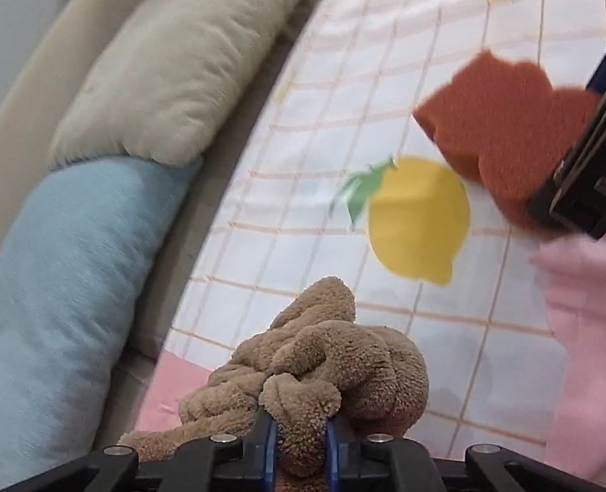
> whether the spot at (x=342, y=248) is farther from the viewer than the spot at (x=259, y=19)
no
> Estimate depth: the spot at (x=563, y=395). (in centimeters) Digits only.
16.6
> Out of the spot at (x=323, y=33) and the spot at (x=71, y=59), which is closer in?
spot at (x=323, y=33)
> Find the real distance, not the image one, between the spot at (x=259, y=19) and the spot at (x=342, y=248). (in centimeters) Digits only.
32.7
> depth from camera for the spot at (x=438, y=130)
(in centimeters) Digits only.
24.5
